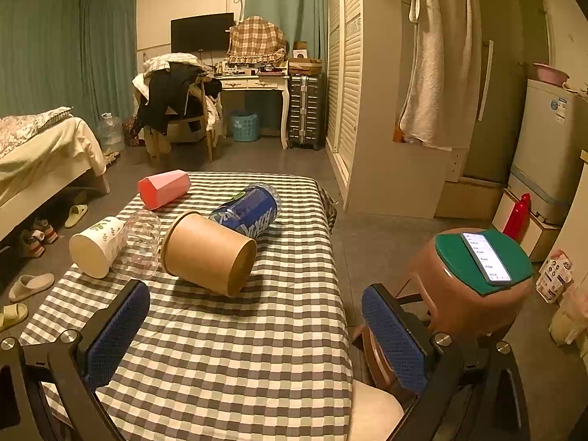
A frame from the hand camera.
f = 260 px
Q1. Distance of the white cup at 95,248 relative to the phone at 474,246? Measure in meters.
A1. About 0.678 meters.

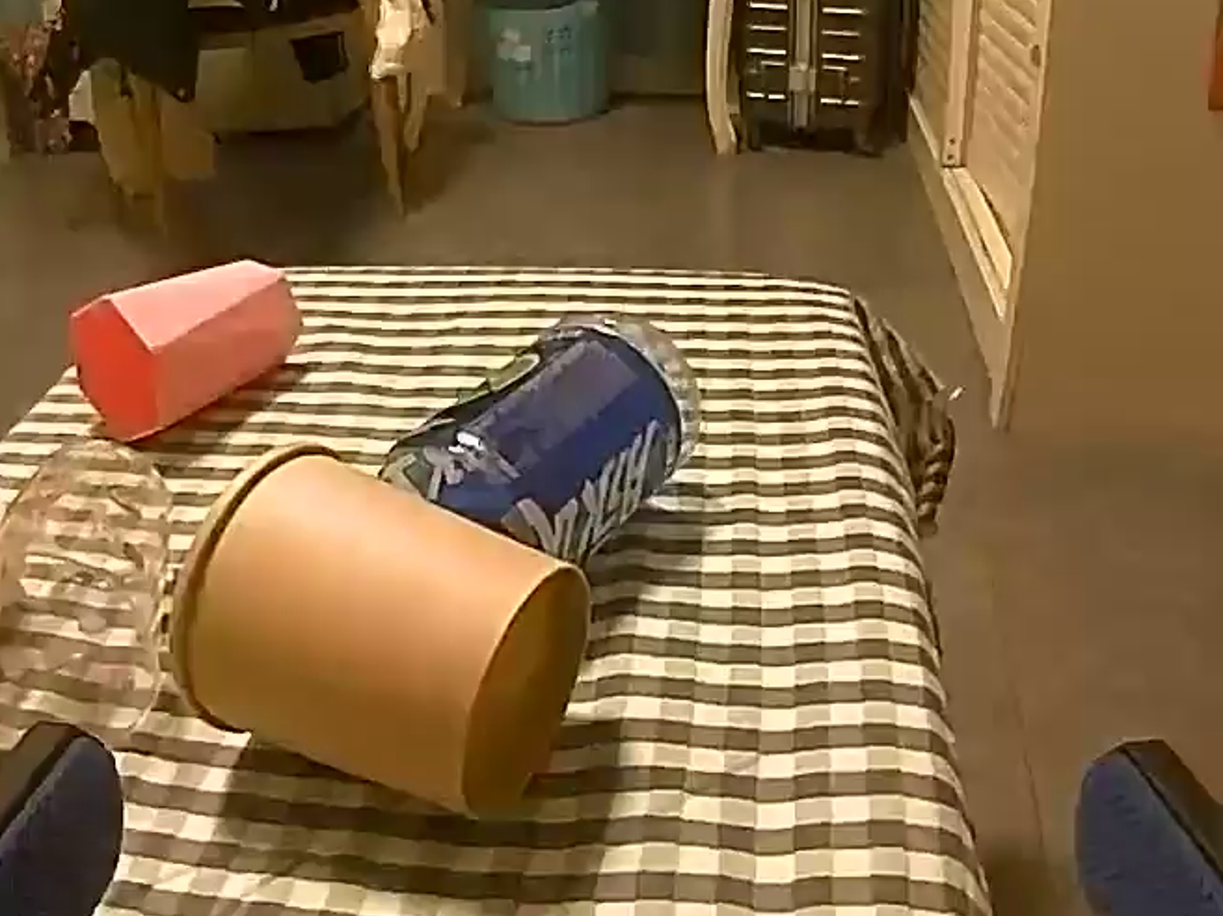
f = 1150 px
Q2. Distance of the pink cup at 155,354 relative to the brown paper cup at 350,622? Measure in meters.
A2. About 0.225 meters.

